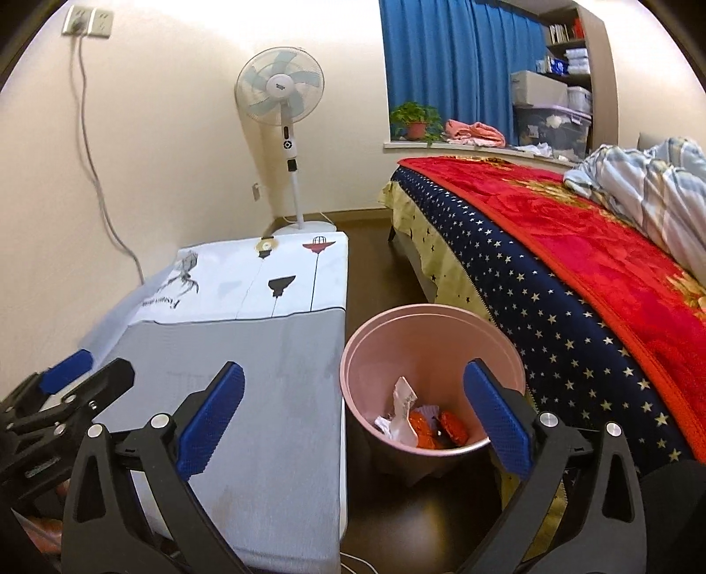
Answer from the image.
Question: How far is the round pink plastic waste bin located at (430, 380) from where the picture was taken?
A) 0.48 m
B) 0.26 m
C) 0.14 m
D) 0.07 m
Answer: A)

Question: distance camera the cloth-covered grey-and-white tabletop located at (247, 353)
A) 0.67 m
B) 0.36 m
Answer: B)

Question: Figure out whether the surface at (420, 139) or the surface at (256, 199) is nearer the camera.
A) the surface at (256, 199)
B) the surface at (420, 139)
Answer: A)

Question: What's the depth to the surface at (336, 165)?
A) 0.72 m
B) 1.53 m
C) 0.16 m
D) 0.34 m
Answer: B)

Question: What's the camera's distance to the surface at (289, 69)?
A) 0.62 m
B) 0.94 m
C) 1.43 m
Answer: B)

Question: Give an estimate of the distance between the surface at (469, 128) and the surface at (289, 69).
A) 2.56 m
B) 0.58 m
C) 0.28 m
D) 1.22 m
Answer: D)

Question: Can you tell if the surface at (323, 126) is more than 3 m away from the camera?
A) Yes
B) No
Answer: B)

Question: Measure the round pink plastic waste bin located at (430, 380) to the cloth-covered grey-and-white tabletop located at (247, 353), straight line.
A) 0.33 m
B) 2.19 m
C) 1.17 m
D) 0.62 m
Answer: A)

